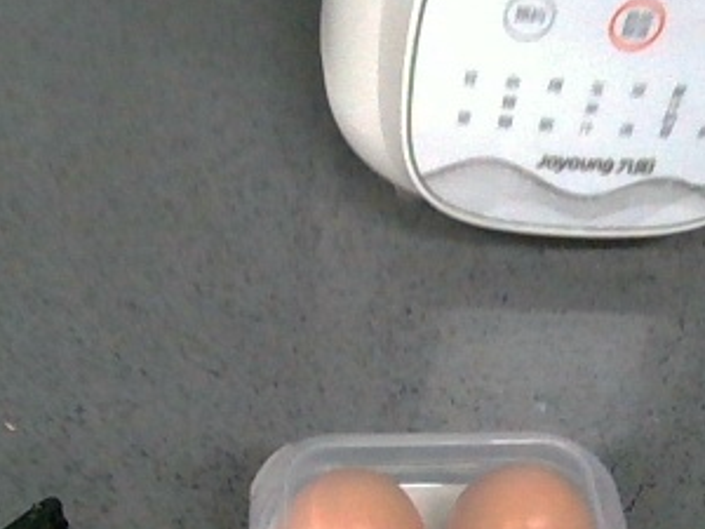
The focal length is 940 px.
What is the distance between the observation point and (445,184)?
1.205ft

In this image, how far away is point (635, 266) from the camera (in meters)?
0.404

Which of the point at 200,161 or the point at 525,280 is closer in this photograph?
the point at 525,280

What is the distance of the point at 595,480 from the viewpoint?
0.243 metres

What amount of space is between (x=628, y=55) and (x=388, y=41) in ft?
0.277

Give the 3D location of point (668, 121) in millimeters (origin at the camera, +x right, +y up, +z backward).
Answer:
(116, 52, -347)

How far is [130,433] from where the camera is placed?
1.051ft

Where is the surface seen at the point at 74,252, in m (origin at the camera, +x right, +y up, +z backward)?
(-0.114, 0.004, -0.388)

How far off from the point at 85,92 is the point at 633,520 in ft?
1.082

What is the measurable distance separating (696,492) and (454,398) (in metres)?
0.091

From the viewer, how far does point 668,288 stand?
1.300 feet

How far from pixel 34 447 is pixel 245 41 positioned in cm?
28.1

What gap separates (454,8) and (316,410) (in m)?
0.145

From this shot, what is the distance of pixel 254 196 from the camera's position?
42.1cm

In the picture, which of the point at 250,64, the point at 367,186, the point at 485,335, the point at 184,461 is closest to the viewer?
the point at 184,461

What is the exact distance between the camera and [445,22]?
1.055 ft

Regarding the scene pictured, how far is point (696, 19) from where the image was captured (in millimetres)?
322

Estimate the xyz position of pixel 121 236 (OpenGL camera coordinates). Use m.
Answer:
(-0.097, 0.011, -0.397)

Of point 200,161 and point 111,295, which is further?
point 200,161

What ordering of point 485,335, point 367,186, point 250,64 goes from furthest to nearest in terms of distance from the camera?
point 250,64
point 367,186
point 485,335

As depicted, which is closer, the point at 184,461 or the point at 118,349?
the point at 184,461

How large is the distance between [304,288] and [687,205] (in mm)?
157

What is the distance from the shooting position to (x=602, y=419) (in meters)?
0.340
